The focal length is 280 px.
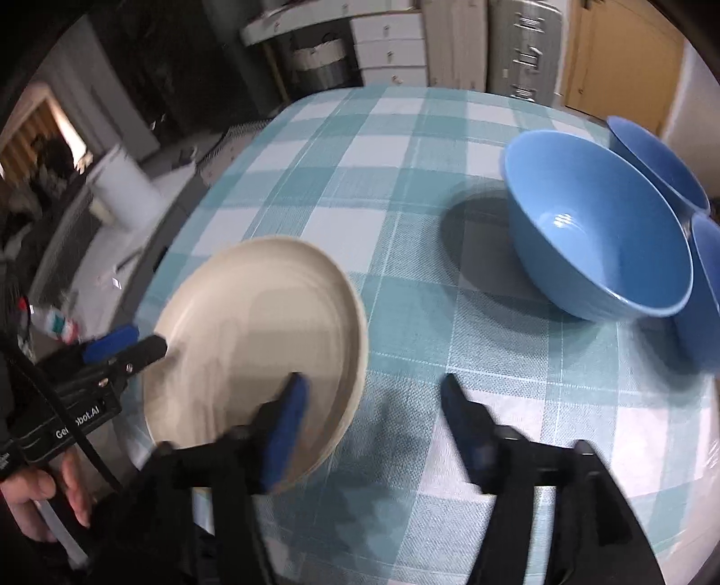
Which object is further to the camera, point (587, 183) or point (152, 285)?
point (152, 285)

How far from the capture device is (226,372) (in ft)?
0.644

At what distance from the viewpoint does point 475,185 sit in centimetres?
25.7

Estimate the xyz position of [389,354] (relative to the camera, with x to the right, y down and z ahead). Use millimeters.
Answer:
(12, 31, 197)

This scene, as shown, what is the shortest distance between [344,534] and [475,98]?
0.605m

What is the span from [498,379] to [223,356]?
0.697ft

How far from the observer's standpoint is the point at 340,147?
322 millimetres

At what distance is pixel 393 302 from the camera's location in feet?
0.701

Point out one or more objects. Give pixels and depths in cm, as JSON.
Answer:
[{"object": "big blue bowl", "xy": [594, 234], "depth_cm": 19.4}, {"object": "cream plate", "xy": [261, 333], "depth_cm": 20.3}]

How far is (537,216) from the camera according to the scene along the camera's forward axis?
0.205m

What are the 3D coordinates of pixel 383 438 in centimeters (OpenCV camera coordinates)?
(0.8, 8.5, 17.3)

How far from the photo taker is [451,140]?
299mm

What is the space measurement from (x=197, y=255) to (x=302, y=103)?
0.394m

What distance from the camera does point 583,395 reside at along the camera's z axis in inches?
6.20

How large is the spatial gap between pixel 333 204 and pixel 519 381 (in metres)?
0.238

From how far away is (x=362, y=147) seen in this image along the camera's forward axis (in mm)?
313

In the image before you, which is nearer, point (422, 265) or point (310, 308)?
point (310, 308)
